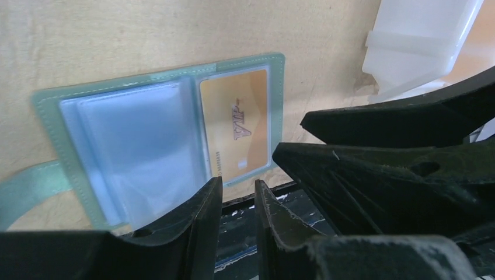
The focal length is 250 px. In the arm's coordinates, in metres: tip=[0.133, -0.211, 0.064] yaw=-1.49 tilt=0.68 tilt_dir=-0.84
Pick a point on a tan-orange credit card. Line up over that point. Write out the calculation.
Tan-orange credit card: pixel (234, 93)
Going straight down, the gripper lands at: (201, 147)
Offset right in the picture ≈ 0.028 m
Offset up in the picture ≈ 0.038 m
Picture right, in the arm's axes = (cos(yaw), sin(yaw)) = (cos(-1.49), sin(-1.49)) = (0.081, -0.997)
Picture up, in the arm's axes = (-sin(yaw), cos(yaw)) = (0.997, 0.081)
Move = offset right × picture right + offset up × picture up = 0.028 × (0.081, -0.997) + 0.038 × (0.997, 0.081) = (0.040, -0.025) m
Target = tip + move = (0.133, -0.211) + (0.040, -0.025) = (0.173, -0.236) m
Length of the move = √(0.040² + (-0.025)²) = 0.047 m
Lined up before the move (within 0.02 m)? 0.047 ≥ 0.02, so no
